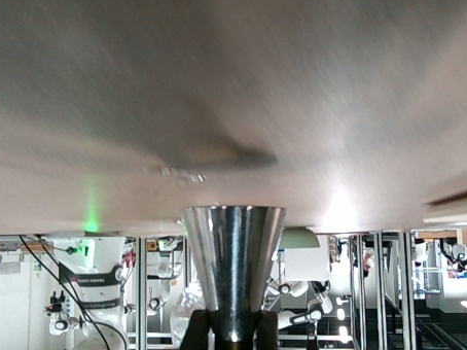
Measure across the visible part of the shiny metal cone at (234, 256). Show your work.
Actual size ≈ 4.6 cm
Endpoints: (234, 206), (234, 341)
Apparent size = 341 - 206 = 135 px
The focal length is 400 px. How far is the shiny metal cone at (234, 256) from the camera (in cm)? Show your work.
Depth = focal length × actual size / apparent size = 400 × 4.6 / 135 = 13.6 cm
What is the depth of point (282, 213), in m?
0.14
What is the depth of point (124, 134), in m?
0.11
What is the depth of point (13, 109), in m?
0.09
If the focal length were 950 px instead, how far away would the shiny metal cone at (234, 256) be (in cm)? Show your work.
Depth = focal length × actual size / apparent size = 950 × 4.6 / 135 = 32.4 cm
